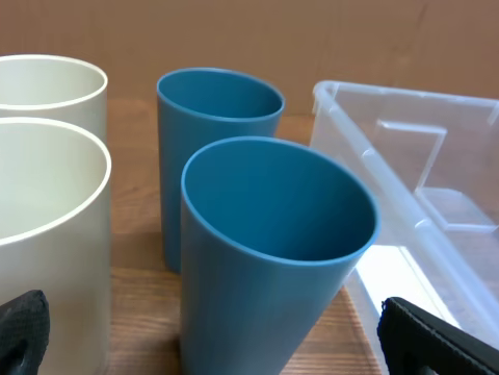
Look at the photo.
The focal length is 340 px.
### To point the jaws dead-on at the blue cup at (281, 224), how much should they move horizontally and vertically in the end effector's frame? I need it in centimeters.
Shift 4.0 cm right and 4.1 cm down.

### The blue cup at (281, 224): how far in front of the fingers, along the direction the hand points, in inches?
4.3 in from the fingertips.

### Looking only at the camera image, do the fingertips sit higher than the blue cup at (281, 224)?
No.

